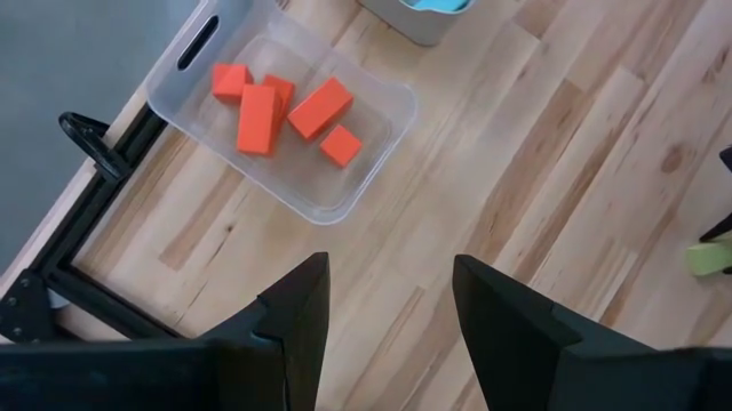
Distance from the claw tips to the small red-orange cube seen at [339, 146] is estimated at 26.0 cm.
